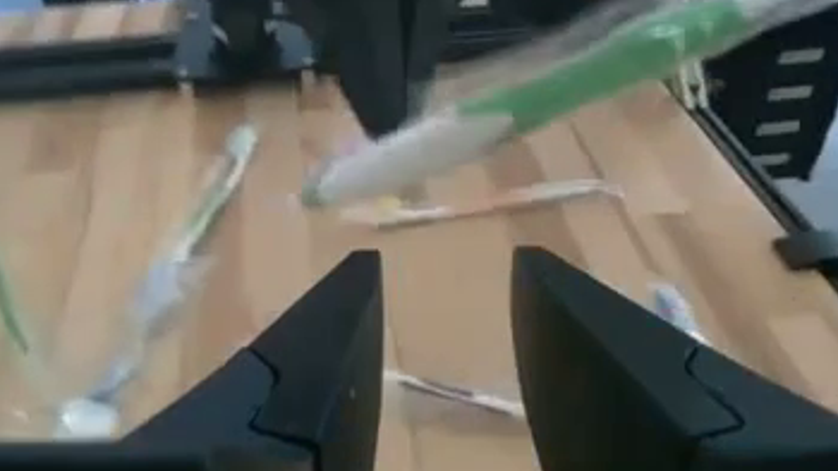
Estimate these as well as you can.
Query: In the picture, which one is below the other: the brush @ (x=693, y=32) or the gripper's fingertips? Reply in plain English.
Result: The gripper's fingertips appear below the brush @ (x=693, y=32) in the picture.
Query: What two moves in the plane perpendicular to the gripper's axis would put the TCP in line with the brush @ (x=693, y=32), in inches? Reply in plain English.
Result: Aligning the claw with the brush @ (x=693, y=32) in the gripper's frame takes 1.9 in to the right and 0.9 in up.
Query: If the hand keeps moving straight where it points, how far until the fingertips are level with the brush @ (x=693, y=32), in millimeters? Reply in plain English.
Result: Along the tool axis, the brush @ (x=693, y=32) sits beyond the tool tip by 49 mm.
